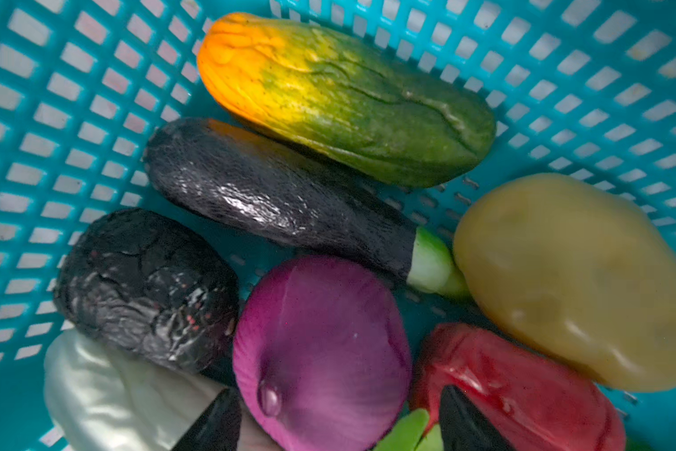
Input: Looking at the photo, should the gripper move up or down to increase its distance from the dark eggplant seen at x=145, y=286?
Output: down
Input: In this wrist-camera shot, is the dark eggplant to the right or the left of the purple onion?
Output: left
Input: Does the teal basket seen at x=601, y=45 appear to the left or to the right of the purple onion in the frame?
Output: right
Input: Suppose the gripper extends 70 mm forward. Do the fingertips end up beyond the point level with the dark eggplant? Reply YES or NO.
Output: YES
